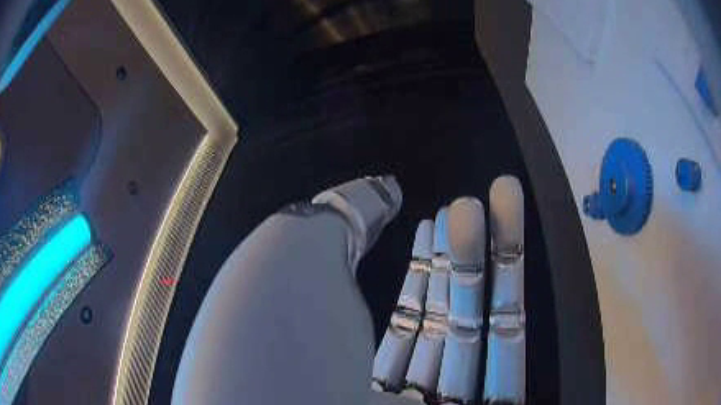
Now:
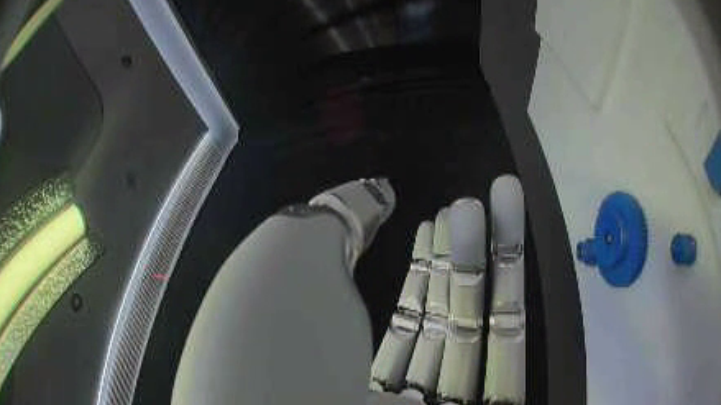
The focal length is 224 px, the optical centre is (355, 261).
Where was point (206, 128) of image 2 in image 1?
[205, 131]
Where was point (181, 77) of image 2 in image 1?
[177, 83]
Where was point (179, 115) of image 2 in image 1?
[178, 121]
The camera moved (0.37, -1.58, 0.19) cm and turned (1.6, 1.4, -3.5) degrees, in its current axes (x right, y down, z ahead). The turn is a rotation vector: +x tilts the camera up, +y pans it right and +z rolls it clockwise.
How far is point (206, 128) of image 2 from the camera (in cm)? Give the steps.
Match in image 1: (205, 131)
Lens distortion: too large to triangulate
Depth ≈ 126.9 cm
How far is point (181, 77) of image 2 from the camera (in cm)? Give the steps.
Match in image 1: (177, 83)
Lens distortion: too large to triangulate
Depth ≈ 101.4 cm
